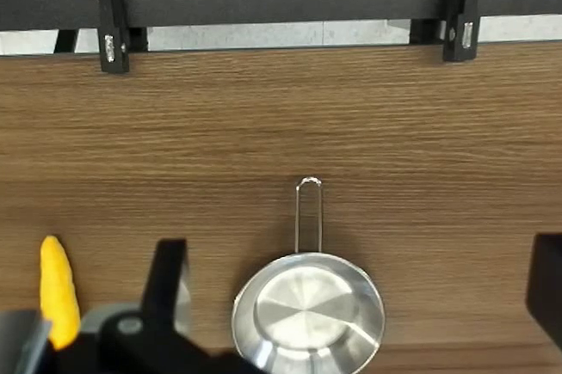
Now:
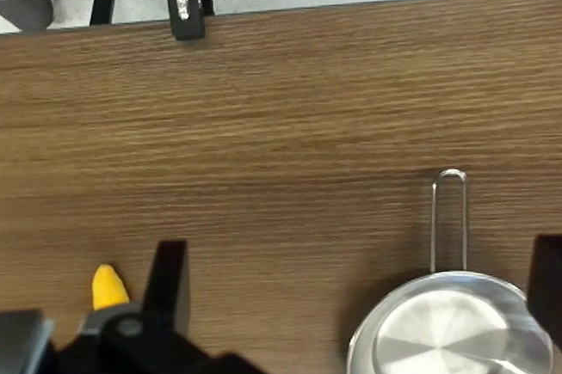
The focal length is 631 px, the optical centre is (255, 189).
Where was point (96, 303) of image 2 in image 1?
[43, 265]
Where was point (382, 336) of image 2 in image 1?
[261, 299]
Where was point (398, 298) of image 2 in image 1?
[274, 271]
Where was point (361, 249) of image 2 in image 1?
[249, 233]
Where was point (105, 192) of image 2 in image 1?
[53, 180]
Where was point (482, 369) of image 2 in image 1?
[337, 328]
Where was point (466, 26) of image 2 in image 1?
[326, 71]
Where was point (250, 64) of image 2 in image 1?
[166, 91]
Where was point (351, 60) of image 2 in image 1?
[241, 92]
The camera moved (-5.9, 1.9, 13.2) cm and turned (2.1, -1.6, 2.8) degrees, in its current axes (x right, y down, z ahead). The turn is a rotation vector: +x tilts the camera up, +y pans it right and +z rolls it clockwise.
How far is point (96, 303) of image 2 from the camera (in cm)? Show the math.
In image 1: (43, 265)
Lens distortion: small
With the camera's turn undone = (43, 265) rotated by (-2.1, 1.6, -2.8) degrees = (66, 298)
Disparity in x = 66 - 96 = -30 px
Pixels from centre = 66 - 255 = -189 px
Depth = (focal length * move right - pixels from centre * move ahead) / disparity = (631 * (-5.9) - (-189) * 13.2) / (-30) = (-3722.9 - (-2494.8)) / (-30) = -1228.1 / (-30) = 40.9 cm
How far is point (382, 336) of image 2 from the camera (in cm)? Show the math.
In image 1: (261, 299)
Lens distortion: small
With the camera's turn undone = (261, 299) rotated by (-2.1, 1.6, -2.8) degrees = (285, 322)
Disparity in x = 285 - 382 = -97 px
Pixels from centre = 285 - 255 = 30 px
Depth = (focal length * move right - pixels from centre * move ahead) / disparity = (631 * (-5.9) - 30 * 13.2) / (-97) = (-3722.9 - 396) / (-97) = -4118.9 / (-97) = 42.5 cm
